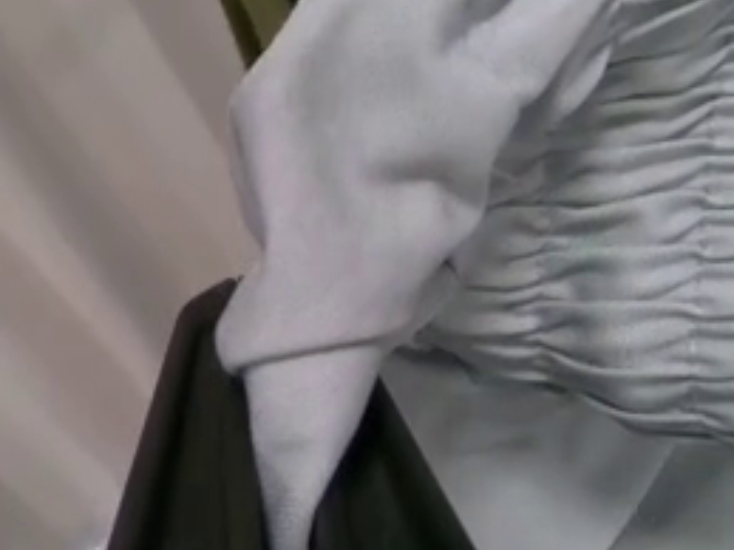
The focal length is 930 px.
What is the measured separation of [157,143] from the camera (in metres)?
1.171

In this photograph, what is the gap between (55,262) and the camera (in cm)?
118.2

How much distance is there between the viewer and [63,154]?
111.2 cm

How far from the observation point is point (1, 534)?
1.351 m

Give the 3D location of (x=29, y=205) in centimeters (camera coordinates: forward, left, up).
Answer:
(112.0, 42.4, 9.0)

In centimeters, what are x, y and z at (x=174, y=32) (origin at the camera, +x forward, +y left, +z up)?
(111.1, 23.3, 29.3)

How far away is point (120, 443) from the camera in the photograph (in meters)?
1.387

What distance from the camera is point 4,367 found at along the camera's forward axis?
1226 millimetres

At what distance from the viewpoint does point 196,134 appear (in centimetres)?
119.6

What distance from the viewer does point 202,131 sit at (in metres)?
1.197

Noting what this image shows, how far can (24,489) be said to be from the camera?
1352 millimetres
